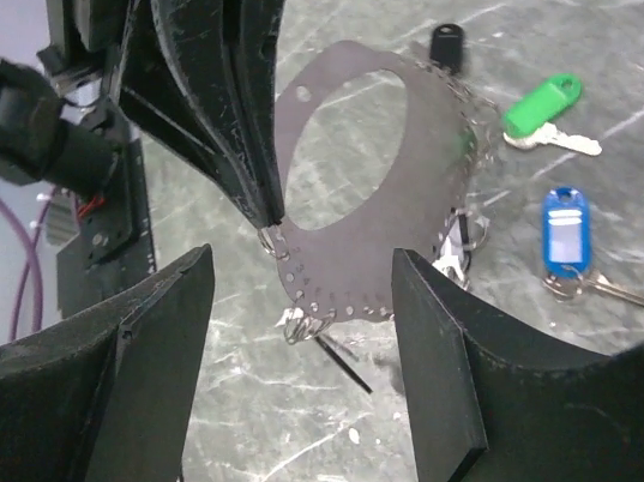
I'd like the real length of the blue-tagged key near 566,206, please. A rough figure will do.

Based on the photo, the length of the blue-tagged key near 566,206 is estimated at 49 mm.

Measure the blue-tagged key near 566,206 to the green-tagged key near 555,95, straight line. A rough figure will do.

The blue-tagged key near 566,206 and the green-tagged key near 555,95 are 68 mm apart.

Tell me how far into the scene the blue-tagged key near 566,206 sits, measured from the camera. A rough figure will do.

From where the picture was taken, the blue-tagged key near 566,206 is about 272 mm away.

